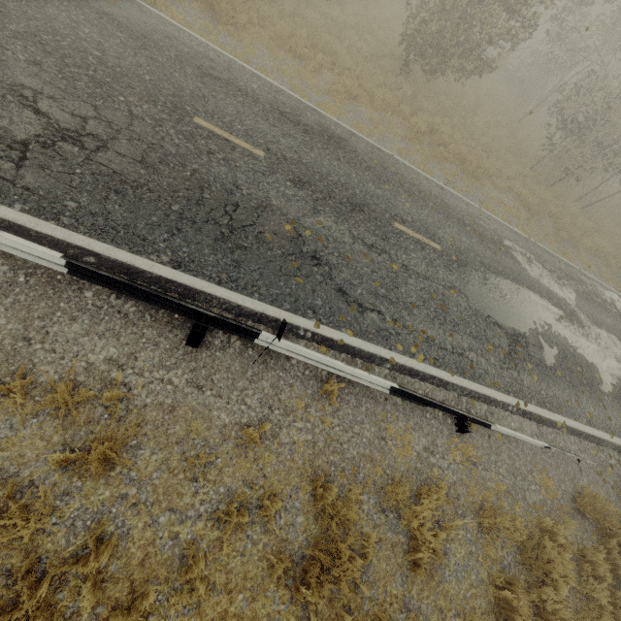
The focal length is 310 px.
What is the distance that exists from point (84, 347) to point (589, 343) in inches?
498

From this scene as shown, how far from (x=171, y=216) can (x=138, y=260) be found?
978 mm

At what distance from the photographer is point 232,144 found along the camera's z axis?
6426mm

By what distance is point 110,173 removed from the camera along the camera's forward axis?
15.9ft

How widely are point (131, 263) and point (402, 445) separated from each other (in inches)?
198

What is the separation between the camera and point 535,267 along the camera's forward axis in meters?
10.5

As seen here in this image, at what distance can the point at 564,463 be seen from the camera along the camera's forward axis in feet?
22.1

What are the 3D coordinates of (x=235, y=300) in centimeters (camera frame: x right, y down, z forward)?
(-118, -16, 486)

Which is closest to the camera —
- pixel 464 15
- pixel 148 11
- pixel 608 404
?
pixel 148 11

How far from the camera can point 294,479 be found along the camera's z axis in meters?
4.07

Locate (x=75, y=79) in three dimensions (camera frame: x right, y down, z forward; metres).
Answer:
(-4.08, -4.01, 5.38)

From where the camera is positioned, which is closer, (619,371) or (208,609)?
(208,609)

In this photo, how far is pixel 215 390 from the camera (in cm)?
424

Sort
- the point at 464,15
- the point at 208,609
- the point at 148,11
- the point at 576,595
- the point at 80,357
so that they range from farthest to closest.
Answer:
the point at 464,15 → the point at 148,11 → the point at 576,595 → the point at 80,357 → the point at 208,609

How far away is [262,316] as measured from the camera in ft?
16.3

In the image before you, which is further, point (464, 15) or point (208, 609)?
point (464, 15)

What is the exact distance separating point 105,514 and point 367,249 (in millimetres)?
5981

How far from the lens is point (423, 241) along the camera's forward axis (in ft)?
26.2

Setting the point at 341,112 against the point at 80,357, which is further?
the point at 341,112

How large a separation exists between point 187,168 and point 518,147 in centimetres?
2029

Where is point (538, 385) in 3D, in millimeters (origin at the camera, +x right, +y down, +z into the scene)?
(5376, 1777, 7336)

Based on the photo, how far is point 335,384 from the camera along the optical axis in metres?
4.82

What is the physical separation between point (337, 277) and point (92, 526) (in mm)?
4859
